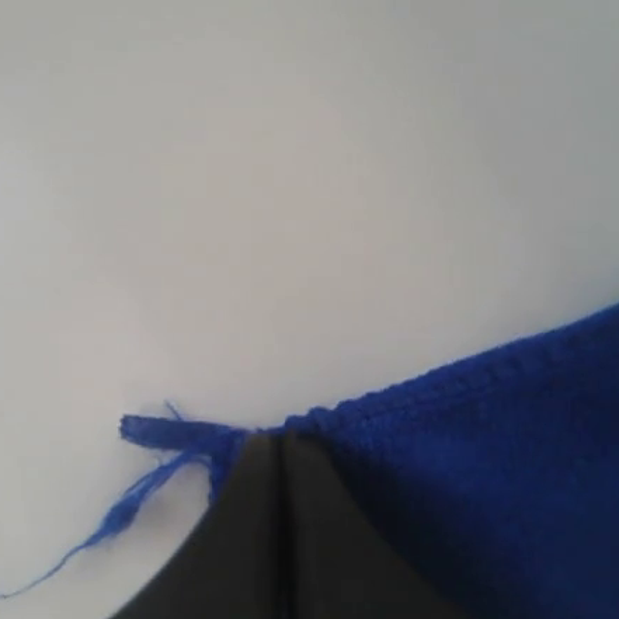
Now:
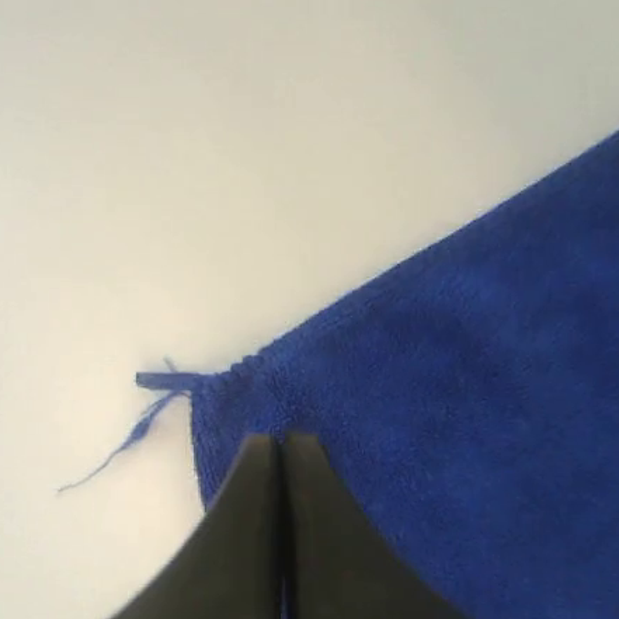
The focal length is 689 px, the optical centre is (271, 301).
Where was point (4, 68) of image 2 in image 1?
out of view
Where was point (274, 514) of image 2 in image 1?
on the gripper
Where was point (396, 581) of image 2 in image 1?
on the gripper
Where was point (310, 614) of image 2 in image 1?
on the gripper
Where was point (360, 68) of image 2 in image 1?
out of view
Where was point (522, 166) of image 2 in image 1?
out of view
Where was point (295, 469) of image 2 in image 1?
on the gripper
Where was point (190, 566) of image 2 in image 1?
on the gripper
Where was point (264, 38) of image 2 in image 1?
out of view
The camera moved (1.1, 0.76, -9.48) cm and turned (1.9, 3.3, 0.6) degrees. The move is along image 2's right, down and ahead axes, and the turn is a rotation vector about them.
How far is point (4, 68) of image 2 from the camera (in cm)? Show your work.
Same point in image 1: out of view, so can't triangulate
Estimated depth ≈ 23.7 cm
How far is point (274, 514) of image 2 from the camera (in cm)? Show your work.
Same point in image 1: it moves with the camera, so can't triangulate
Estimated depth ≈ 9.0 cm
